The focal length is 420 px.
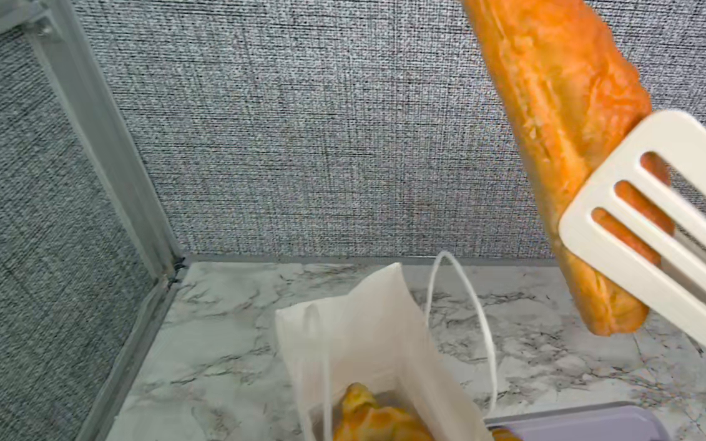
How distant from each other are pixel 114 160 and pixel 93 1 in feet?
0.654

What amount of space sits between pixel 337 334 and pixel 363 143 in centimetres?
33.4

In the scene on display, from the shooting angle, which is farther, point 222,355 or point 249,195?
point 249,195

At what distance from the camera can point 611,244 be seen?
0.130 metres

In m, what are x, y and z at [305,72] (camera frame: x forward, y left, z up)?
(0.580, 0.056, 0.184)

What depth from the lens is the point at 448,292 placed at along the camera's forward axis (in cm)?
67.3

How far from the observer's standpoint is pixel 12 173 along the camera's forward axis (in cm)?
53.6

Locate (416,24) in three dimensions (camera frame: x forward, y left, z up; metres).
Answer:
(0.522, -0.084, 0.230)

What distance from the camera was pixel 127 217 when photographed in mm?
719

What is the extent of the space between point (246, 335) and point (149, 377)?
0.125m

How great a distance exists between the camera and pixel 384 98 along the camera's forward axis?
1.936 feet

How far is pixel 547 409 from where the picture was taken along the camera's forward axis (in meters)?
0.517

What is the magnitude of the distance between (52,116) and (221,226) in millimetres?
262

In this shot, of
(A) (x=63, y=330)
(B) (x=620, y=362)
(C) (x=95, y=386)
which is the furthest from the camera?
(C) (x=95, y=386)

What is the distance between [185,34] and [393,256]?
0.430m

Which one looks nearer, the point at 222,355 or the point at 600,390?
the point at 600,390

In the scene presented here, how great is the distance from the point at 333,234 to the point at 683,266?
0.650 m

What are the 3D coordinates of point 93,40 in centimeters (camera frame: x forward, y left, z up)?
(58.1, 30.6, 20.5)

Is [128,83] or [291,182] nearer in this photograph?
[128,83]

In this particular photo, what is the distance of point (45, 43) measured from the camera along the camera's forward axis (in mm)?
559

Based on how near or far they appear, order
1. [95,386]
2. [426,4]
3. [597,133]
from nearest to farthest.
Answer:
1. [597,133]
2. [426,4]
3. [95,386]

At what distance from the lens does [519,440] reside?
0.466 meters

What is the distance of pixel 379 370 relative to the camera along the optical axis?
453 millimetres
